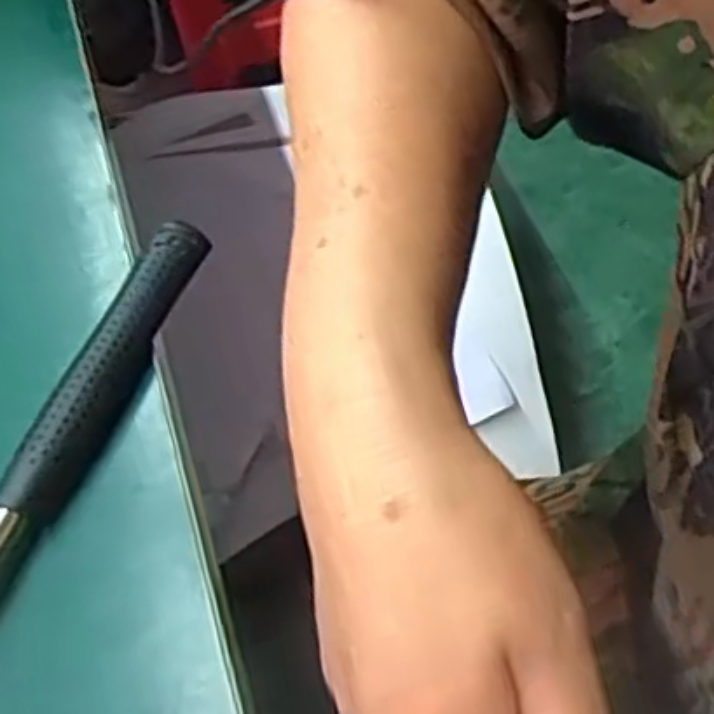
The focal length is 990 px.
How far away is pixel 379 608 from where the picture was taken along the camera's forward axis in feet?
0.85

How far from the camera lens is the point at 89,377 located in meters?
0.39

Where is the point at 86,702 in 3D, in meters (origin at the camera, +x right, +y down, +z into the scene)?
(-0.082, 0.107, 0.341)

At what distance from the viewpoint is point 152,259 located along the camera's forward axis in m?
0.42

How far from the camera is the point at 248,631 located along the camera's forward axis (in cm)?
79.6

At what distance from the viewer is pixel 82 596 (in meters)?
0.36

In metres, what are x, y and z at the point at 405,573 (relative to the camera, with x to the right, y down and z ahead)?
(0.014, 0.053, 0.257)

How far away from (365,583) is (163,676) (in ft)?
0.35

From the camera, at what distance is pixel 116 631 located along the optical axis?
351mm

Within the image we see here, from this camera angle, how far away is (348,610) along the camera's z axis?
0.27 metres

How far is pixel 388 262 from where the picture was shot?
0.28 metres

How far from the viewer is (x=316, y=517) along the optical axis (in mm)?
279

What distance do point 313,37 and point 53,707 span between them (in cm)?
22.8

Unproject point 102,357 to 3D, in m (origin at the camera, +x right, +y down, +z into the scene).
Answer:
(-0.094, -0.002, 0.395)
